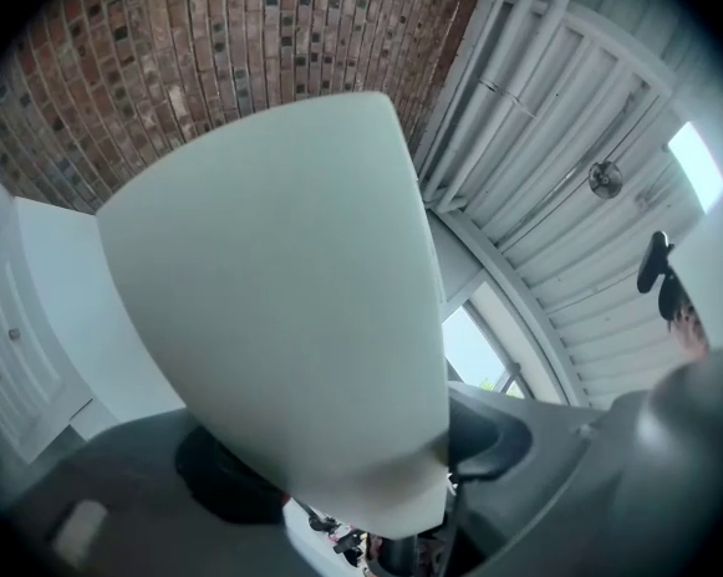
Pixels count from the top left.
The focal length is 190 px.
Which of the two, point (473, 144) or point (469, 285), is further from the camera?
Answer: Point (469, 285)
Which of the two, point (497, 180) or point (490, 299), is further from the camera?
Answer: Point (490, 299)
Which of the two, point (490, 240) or point (523, 254), is further from the camera?
Answer: Point (490, 240)
What's the distance from my viewpoint to point (458, 263)?
Answer: Roughly 5.0 ft
If you stretched a string from point (490, 240) straight to point (469, 285), how long would it be?
Answer: Roughly 1.7 ft
